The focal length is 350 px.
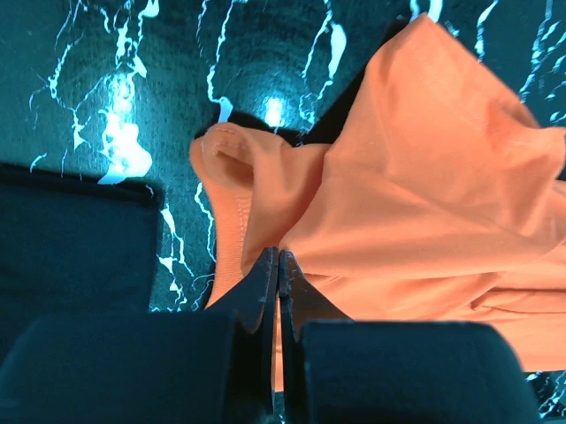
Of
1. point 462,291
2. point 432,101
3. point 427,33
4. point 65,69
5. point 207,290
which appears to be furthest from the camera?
point 462,291

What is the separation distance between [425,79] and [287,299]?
6.85 inches

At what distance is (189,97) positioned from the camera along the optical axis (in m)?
0.185

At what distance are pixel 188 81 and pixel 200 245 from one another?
100mm

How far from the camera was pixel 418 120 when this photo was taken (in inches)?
8.49

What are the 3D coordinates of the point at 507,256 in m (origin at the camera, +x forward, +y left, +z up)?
(0.226, -0.148, -0.027)

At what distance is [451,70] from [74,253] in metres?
0.243

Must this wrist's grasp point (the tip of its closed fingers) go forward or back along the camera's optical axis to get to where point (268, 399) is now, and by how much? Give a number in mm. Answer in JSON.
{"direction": "back", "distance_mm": 75}

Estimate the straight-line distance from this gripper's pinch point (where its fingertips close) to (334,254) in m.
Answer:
0.060

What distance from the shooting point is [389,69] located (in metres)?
0.196

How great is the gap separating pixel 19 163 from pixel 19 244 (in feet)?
0.140

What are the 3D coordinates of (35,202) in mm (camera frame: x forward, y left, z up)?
(175, 128, 6)

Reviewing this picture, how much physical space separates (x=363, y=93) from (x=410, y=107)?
0.115 ft

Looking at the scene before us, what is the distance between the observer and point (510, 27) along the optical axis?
0.208 m

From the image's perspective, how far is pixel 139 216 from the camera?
19.2 centimetres

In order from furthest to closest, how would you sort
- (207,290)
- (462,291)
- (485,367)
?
(462,291)
(207,290)
(485,367)

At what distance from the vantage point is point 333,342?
3.3 centimetres

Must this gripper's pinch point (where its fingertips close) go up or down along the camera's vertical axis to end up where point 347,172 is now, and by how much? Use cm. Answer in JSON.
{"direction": "up", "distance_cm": 4.4}

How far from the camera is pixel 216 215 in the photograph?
213 millimetres

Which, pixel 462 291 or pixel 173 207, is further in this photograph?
pixel 462 291

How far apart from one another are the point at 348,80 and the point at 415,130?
0.055 metres

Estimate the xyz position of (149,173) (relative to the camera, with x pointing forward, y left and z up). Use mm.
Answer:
(198, 77, 24)

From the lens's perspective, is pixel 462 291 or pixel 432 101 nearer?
pixel 432 101

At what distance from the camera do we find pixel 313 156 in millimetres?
202

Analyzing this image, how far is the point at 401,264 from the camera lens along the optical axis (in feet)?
0.685

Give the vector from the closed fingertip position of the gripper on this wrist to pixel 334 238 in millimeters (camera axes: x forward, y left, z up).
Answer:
(46, -30, 6)

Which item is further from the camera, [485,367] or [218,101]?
[218,101]
